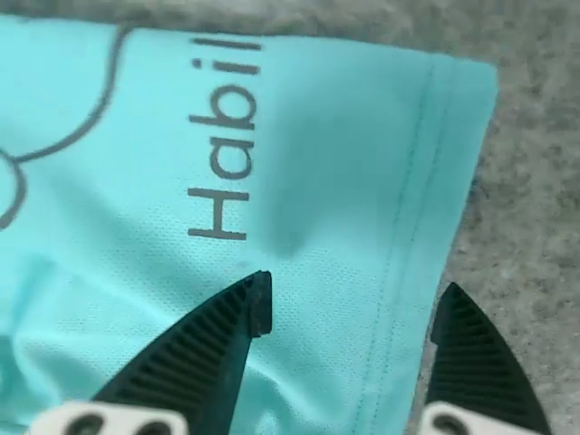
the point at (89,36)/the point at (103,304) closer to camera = point at (89,36)
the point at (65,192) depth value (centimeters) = 12.4
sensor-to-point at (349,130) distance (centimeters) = 11.7
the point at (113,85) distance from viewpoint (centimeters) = 11.4
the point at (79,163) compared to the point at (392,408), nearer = point at (79,163)
